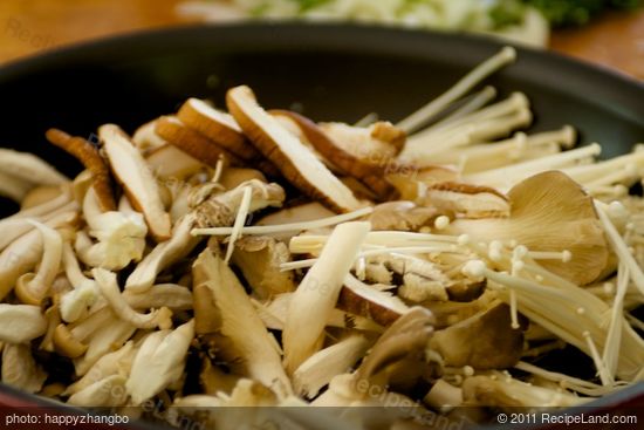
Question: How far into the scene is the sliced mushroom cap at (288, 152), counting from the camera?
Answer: That's 45.6 centimeters.

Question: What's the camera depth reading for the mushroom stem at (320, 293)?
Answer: It's about 40.6 centimeters away.

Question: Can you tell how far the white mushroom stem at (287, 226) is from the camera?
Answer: Maybe 43.8 centimeters.

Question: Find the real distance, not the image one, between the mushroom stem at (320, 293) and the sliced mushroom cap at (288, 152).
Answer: Best guess: 6.9 centimeters.

